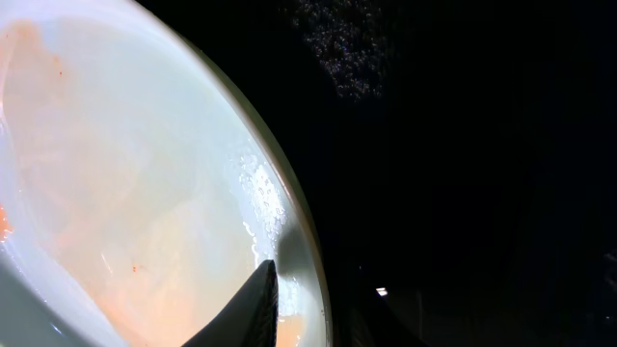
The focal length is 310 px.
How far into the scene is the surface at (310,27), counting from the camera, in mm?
approx. 75 millimeters

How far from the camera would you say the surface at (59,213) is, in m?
approx. 0.131 meters

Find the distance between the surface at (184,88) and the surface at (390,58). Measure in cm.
approx. 5.6 centimeters

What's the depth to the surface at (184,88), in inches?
approx. 3.4 inches

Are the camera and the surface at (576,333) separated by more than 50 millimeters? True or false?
true

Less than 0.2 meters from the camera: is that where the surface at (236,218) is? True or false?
true

